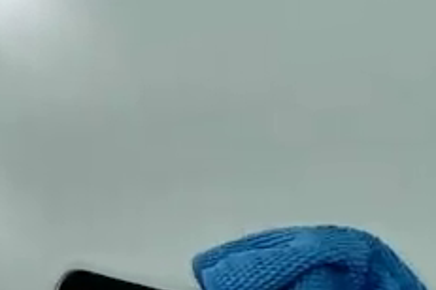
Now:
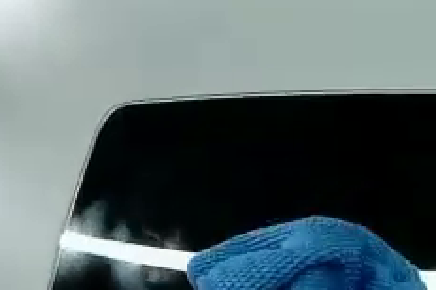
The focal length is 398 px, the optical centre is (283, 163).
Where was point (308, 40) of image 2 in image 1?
[297, 212]
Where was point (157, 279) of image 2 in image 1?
out of view
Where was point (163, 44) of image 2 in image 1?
[127, 179]
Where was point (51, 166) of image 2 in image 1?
out of view
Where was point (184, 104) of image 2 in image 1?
[149, 285]
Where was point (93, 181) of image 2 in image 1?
out of view
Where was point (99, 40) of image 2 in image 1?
[62, 150]
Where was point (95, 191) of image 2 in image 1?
out of view
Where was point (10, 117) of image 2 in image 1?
out of view
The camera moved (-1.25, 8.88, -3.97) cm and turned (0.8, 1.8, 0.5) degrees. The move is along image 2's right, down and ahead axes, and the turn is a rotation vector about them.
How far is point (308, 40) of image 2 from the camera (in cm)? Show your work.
Same point in image 1: (297, 212)
Lens distortion: too large to triangulate
Depth by eye ≈ 20.5 cm
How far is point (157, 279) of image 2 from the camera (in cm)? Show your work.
Same point in image 1: out of view, so can't triangulate
Depth by eye ≈ 16.1 cm
